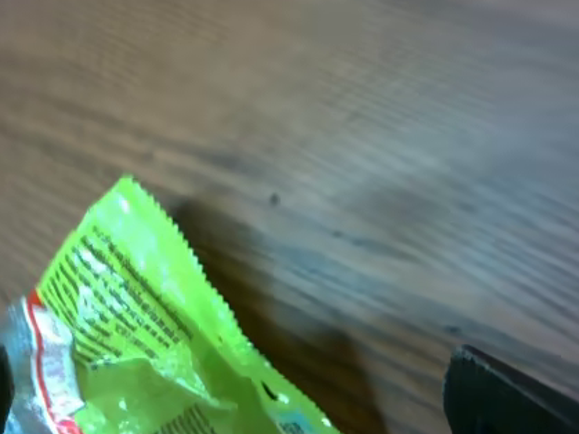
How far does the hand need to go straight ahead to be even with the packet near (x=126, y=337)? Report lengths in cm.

Roughly 5.4 centimetres.

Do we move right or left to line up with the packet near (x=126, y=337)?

Left.

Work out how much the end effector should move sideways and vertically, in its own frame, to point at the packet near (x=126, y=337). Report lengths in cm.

Left by 3.6 centimetres / down by 3.9 centimetres.

